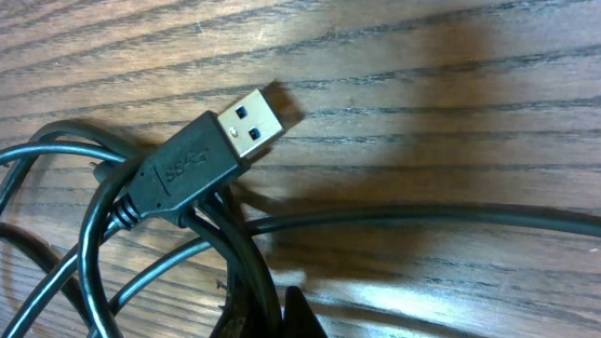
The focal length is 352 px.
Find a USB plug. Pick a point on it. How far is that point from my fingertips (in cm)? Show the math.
Where the fingertips would meet: pixel (278, 302), depth: about 9.5 cm
USB plug: pixel (244, 127), depth: about 8.3 cm
Ahead = object depth - fingertip depth = 8.3 - 9.5 = -1.2 cm
Right of the fingertips: about -0.8 cm
Down from the fingertips: about -4.6 cm
Straight-line distance = sqrt(ahead^2 + right^2 + down^2) = sqrt((-1.2)^2 + (-0.8)^2 + (-4.6)^2) = 4.8 cm
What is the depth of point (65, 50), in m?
0.110
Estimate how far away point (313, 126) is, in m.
0.090
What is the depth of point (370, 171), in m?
0.088
